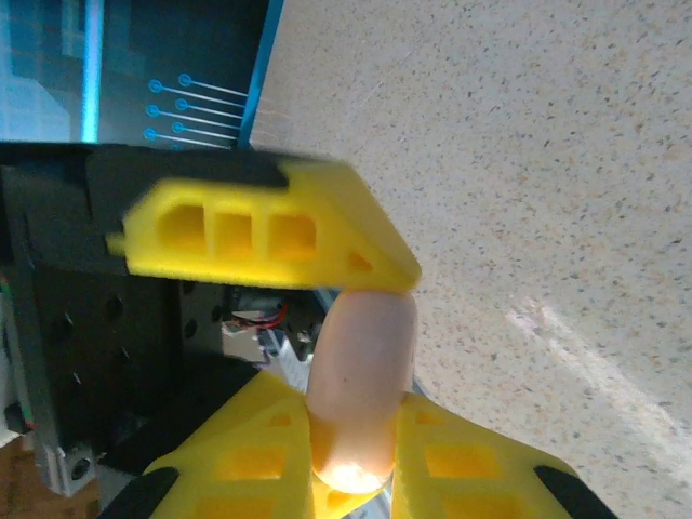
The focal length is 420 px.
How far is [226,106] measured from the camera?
678mm

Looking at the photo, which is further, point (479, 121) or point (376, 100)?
point (376, 100)

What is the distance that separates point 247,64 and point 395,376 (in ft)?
2.237

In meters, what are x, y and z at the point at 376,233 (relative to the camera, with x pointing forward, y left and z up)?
(0.091, -0.006, 0.007)

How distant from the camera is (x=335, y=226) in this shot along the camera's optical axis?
87 mm

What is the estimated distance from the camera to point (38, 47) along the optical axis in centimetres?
53.5

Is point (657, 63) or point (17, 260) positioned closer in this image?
point (17, 260)

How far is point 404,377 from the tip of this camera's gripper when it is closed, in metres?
0.017

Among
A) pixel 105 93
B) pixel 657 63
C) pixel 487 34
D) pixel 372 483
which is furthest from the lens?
pixel 105 93

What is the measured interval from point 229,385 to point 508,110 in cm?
23.1

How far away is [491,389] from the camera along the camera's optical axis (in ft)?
0.878

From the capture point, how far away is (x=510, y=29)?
26.2cm

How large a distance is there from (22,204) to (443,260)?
10.04 inches

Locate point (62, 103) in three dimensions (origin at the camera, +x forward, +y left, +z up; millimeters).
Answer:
(579, 395, 222)

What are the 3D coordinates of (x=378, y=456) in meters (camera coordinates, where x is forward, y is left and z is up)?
(0.082, -0.006, -0.037)

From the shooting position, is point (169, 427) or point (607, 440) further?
point (607, 440)

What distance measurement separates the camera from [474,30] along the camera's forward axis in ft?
0.939

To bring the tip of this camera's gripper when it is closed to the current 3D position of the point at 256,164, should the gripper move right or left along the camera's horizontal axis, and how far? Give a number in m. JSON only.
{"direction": "left", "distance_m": 0.019}

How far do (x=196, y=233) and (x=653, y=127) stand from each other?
213 millimetres

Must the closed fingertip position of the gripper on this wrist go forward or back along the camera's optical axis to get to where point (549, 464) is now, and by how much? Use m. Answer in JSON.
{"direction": "back", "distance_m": 0.030}

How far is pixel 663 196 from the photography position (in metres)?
0.192

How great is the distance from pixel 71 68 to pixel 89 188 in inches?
24.47

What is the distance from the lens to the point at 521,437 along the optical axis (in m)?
0.249

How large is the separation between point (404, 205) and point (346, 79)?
162mm

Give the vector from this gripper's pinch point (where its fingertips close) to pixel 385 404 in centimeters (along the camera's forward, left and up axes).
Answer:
(-1.1, -0.6, 0.7)

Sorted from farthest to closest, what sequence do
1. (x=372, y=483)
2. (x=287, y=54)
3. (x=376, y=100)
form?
(x=287, y=54), (x=376, y=100), (x=372, y=483)

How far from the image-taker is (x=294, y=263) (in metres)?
0.089
